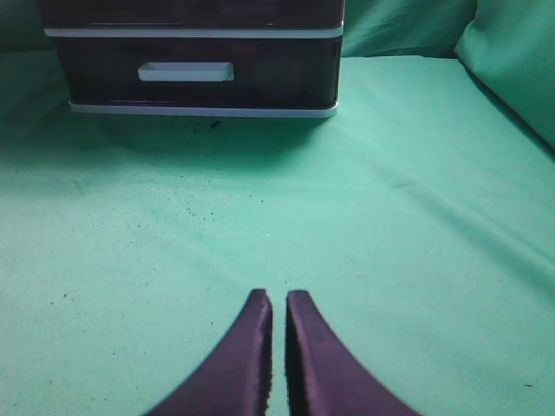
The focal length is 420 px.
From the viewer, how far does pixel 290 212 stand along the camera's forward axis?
35.5 cm

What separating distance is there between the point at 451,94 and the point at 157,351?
1.460 ft

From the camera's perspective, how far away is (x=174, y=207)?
36.7 centimetres

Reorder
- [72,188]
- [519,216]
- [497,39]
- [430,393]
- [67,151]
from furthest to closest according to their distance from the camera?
[497,39] → [67,151] → [72,188] → [519,216] → [430,393]

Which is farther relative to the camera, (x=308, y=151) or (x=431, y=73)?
(x=431, y=73)

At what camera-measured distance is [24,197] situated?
15.34 inches

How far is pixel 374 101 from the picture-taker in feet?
1.689

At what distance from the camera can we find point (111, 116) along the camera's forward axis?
51.3 centimetres

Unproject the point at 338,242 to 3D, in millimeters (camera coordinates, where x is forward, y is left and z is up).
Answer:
(324, -45, -38)

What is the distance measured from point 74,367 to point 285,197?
20.1cm

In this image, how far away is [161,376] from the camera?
0.796 feet

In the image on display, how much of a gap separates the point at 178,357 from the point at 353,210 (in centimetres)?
17.8

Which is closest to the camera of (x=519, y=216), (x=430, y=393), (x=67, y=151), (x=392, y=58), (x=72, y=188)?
(x=430, y=393)

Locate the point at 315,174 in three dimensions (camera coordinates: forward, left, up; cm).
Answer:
(39.8, -3.4, 1.7)

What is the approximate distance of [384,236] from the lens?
1.073 feet

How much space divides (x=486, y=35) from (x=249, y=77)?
0.321m

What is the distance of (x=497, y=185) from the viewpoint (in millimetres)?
373

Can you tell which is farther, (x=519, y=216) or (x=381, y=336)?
(x=519, y=216)

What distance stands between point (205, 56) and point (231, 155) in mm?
117

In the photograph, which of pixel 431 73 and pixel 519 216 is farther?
pixel 431 73

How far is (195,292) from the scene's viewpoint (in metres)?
0.290

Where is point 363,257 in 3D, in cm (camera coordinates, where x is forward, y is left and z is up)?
(31.0, -6.1, -4.8)

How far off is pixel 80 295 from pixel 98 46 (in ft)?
0.986
